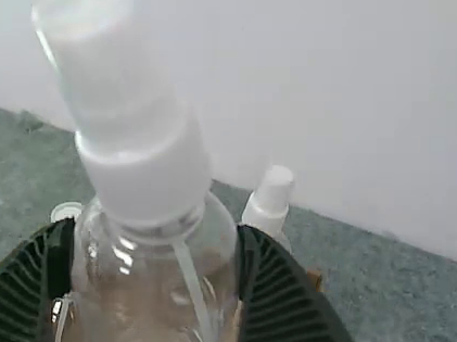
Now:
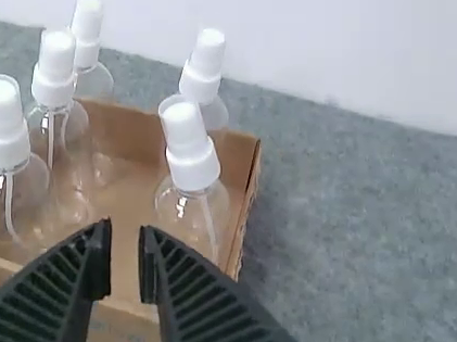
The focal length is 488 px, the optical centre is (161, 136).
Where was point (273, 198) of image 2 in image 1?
hidden
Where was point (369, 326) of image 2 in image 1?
out of view
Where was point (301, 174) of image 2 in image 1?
[364, 313]
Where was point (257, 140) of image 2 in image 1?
[319, 276]
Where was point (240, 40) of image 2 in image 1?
[296, 164]
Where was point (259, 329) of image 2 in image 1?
on the gripper
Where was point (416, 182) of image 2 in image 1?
out of view
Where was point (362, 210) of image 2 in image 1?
out of view
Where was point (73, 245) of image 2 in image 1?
on the gripper
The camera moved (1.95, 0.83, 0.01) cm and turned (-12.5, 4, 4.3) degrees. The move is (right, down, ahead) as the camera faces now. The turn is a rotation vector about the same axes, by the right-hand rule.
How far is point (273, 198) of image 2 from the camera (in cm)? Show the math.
In image 1: hidden, so can't triangulate
Estimated depth: about 39.9 cm
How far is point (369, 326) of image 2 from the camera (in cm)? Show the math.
In image 1: out of view, so can't triangulate
Estimated depth: about 31.9 cm
